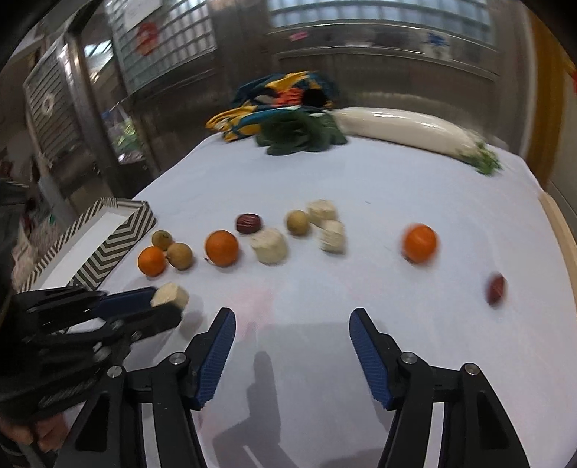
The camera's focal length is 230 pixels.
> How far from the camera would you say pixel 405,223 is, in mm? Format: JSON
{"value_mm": 219}
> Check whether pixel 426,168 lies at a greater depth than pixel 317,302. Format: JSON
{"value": true}
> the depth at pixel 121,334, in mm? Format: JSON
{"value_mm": 89}
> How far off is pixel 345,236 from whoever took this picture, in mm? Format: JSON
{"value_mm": 216}
